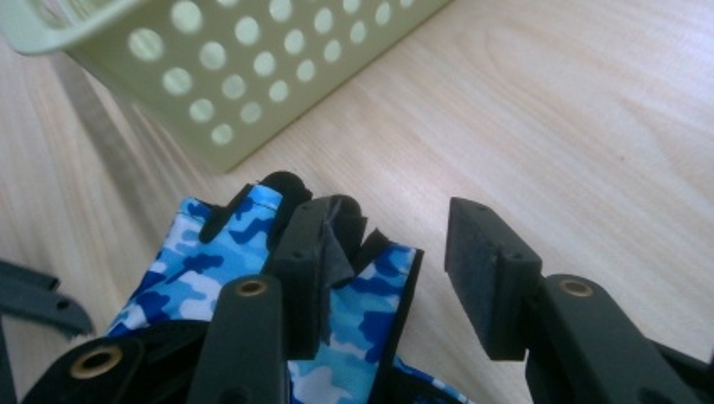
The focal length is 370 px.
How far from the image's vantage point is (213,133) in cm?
14.8

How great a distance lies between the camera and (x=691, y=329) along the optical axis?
0.359 feet

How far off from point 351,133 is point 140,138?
0.380 feet

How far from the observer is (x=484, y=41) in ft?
0.581

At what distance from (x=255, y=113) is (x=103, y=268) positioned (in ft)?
0.317

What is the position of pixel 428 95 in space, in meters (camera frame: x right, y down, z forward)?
(0.033, -0.049, 0.169)

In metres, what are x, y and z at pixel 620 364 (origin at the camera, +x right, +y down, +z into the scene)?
(0.035, 0.022, 0.048)

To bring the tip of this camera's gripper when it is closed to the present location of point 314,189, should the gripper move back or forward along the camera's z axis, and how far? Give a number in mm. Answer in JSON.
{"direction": "forward", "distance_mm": 45}

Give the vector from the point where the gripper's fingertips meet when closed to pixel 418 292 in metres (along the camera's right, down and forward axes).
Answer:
(0.013, 0.025, 0.017)

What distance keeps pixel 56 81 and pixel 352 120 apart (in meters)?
0.205

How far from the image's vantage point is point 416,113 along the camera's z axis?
0.165 meters

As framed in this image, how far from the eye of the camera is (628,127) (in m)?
0.142

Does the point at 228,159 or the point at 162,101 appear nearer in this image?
the point at 162,101

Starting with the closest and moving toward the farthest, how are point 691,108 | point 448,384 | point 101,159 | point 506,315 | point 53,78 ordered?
1. point 506,315
2. point 448,384
3. point 691,108
4. point 101,159
5. point 53,78

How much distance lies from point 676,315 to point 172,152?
0.213m

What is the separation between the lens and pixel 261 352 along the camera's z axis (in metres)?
0.053

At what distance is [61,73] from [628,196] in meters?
0.319

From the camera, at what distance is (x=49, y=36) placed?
0.096 m

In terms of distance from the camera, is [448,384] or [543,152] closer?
[448,384]

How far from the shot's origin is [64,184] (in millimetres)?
190

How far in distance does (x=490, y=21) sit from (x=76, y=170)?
0.229 metres

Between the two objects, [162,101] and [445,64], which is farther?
[445,64]

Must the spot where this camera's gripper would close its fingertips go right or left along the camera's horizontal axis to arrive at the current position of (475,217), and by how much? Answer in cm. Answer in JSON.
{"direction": "right", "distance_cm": 1.8}

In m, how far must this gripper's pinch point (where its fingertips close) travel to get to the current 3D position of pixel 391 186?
0.041

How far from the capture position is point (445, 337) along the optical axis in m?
0.121

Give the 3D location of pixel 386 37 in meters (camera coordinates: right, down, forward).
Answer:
(0.015, -0.080, 0.177)

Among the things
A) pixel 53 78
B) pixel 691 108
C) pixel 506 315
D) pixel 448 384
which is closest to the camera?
pixel 506 315
